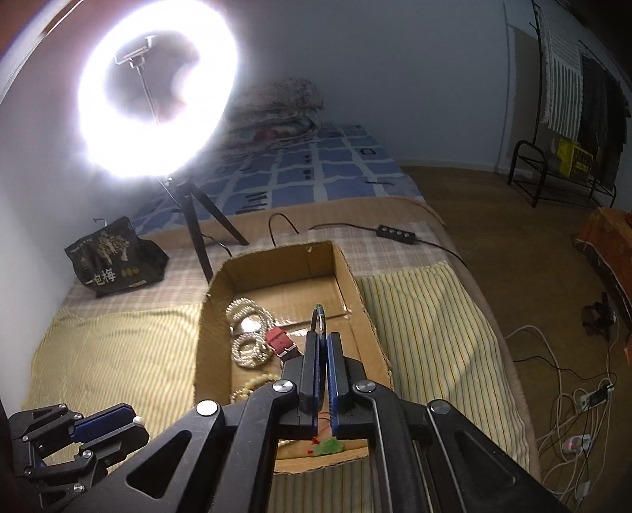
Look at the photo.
pixel 456,185 camera depth: 128.8 centimetres.
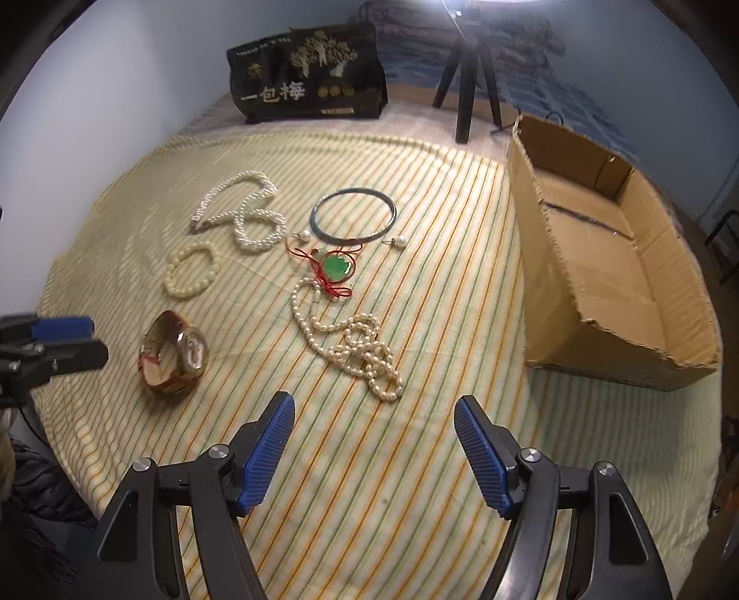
pixel 305,461 camera depth: 14.0 centimetres.
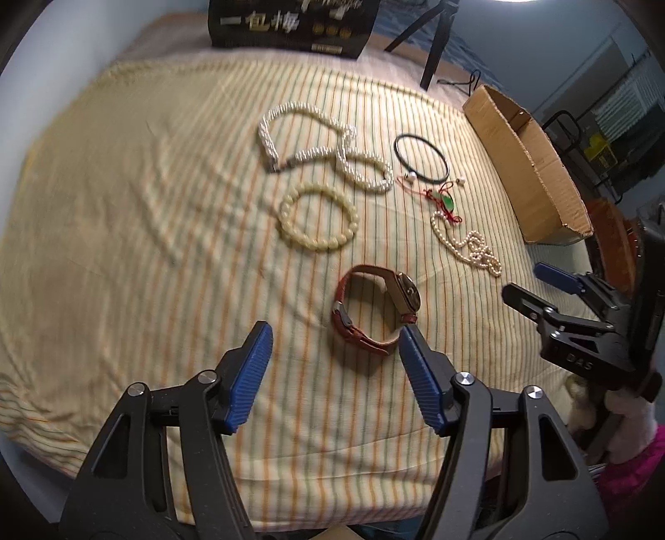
pixel 280,354 camera depth: 15.7 centimetres.
